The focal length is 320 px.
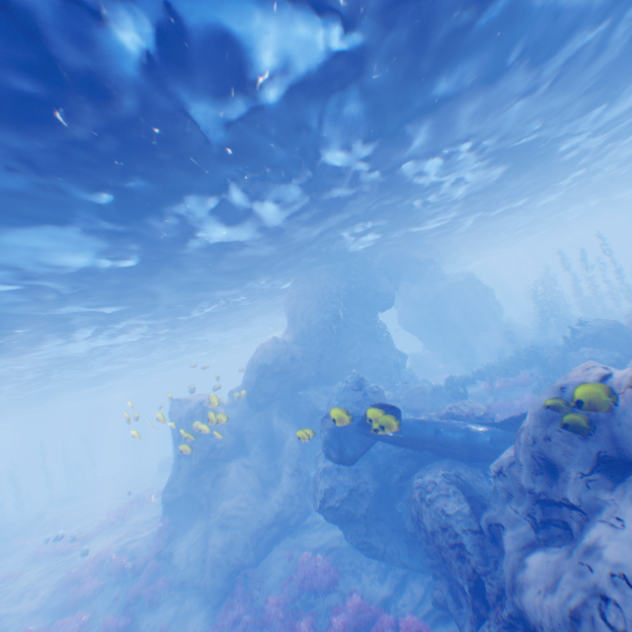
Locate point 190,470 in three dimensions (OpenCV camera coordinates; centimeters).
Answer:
(-675, 829, 1695)

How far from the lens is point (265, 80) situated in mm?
7285

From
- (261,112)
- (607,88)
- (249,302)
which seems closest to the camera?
(261,112)

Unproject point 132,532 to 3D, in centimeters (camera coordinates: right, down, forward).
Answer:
(-1124, 1330, 1939)

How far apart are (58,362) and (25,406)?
23.3 m

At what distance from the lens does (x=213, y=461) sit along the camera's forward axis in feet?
53.4

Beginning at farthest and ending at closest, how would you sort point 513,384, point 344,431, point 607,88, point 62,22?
point 513,384, point 607,88, point 344,431, point 62,22

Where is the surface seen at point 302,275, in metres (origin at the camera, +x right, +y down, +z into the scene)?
(-0.99, -3.03, 23.39)

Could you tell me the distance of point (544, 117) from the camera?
13.2 metres

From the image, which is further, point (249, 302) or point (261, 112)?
point (249, 302)

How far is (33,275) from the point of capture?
1184 cm

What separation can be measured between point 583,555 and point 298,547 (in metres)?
11.8

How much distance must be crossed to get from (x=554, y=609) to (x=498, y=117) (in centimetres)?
1451

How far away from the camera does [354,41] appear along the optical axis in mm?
7102

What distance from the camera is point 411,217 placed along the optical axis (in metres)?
19.9

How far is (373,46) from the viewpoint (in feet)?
24.2

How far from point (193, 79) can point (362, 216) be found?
1159 cm

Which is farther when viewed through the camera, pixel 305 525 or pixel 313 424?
pixel 313 424

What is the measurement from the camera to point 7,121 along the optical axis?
20.6ft

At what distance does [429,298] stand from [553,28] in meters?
27.4

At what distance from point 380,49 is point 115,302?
655 inches

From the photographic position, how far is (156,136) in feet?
25.5

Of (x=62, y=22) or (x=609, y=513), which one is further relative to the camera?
(x=609, y=513)
